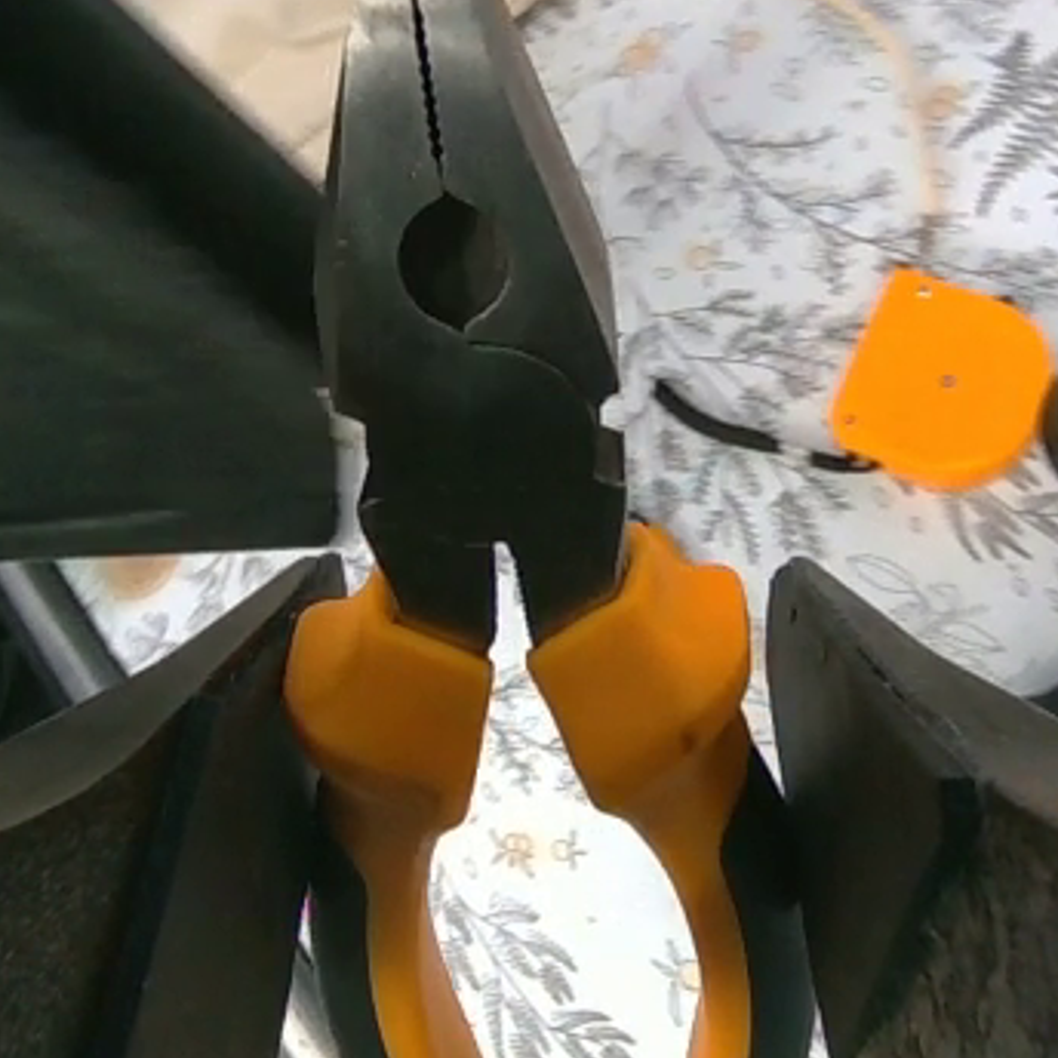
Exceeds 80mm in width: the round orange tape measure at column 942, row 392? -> nope
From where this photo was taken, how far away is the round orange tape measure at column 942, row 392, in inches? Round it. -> That's 14in.
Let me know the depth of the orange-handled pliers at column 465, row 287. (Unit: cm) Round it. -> The depth is 10cm.
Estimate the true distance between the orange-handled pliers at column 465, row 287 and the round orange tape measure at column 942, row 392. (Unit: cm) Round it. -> About 28cm.
